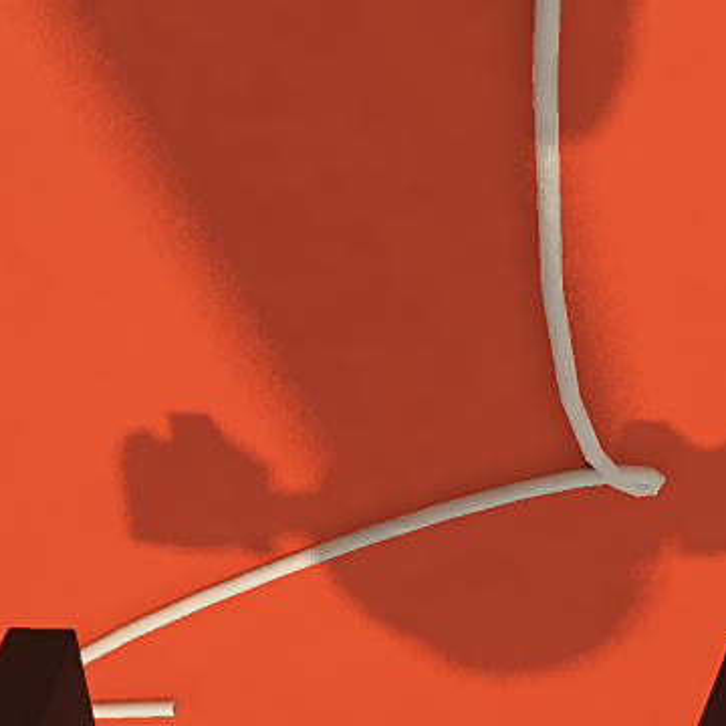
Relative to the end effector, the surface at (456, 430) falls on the right.
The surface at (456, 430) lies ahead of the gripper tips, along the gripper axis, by 7.5 centimetres.
